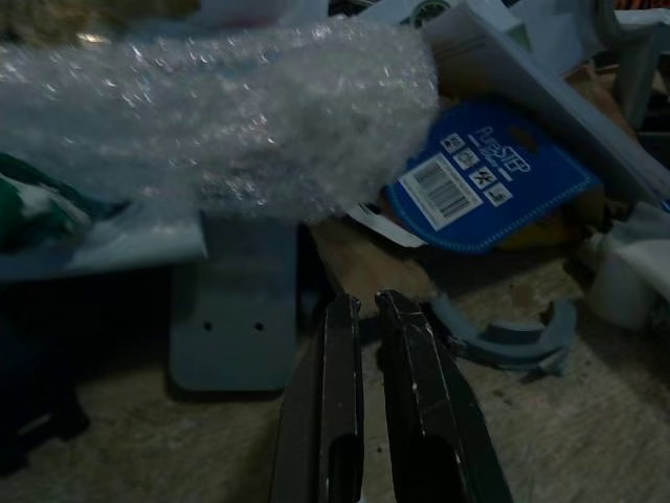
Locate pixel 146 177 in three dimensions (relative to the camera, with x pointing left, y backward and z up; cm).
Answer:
(6.5, -14.4, 2.5)

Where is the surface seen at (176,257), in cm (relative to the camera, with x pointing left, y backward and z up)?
(5.9, -15.5, -0.2)

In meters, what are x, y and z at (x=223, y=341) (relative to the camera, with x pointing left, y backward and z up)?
(0.051, -0.187, -0.039)

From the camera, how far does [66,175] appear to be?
139mm

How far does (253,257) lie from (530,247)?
0.162 metres

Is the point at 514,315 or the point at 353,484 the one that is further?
the point at 514,315

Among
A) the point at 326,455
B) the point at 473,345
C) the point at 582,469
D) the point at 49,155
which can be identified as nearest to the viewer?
the point at 326,455

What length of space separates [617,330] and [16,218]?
25.8 centimetres

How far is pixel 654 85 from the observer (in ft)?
0.902

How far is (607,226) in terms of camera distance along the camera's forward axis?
0.755 feet

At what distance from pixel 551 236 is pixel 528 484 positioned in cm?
14.1

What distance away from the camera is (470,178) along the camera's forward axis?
0.226 metres

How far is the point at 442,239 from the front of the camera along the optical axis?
217mm

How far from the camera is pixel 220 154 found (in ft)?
0.459

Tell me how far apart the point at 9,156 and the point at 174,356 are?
0.099m

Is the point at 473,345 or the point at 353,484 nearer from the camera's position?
the point at 353,484

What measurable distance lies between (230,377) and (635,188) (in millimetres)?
220

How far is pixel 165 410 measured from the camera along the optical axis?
0.620 ft

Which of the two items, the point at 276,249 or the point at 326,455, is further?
the point at 276,249

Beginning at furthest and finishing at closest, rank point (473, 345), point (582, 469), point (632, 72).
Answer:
point (632, 72) > point (473, 345) > point (582, 469)

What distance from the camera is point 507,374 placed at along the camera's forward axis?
0.650 feet

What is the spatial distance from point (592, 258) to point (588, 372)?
6.7 cm

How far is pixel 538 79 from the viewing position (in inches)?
8.39
